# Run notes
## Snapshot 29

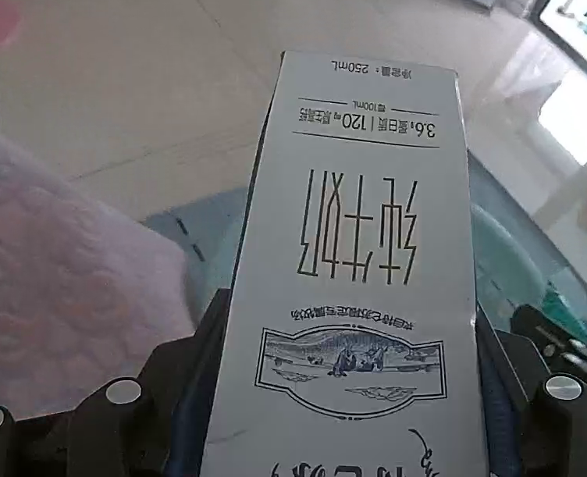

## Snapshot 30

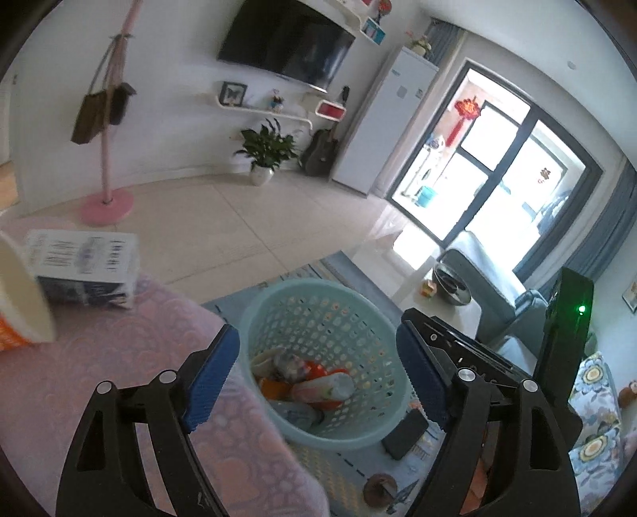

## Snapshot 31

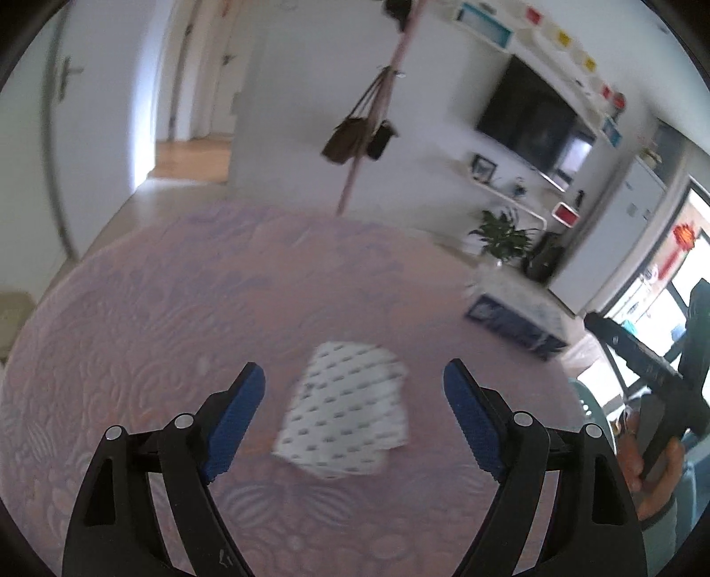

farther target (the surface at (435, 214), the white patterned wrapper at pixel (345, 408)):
surface at (435, 214)
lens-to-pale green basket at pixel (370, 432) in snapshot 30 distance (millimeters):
255
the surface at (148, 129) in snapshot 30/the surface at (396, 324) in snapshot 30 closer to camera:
surface at (396, 324) in snapshot 30
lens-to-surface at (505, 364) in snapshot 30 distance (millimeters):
102
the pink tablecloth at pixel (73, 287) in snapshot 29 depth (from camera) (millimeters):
158
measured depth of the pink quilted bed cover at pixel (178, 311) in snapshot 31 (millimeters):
170
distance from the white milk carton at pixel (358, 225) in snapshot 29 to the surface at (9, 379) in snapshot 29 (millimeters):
122
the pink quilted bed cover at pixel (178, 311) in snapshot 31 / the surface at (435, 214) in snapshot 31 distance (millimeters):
1870
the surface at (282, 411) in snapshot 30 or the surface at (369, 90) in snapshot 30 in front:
surface at (282, 411) in snapshot 30
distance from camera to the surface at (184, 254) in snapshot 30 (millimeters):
1106
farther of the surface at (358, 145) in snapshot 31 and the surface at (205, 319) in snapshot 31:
surface at (358, 145) in snapshot 31
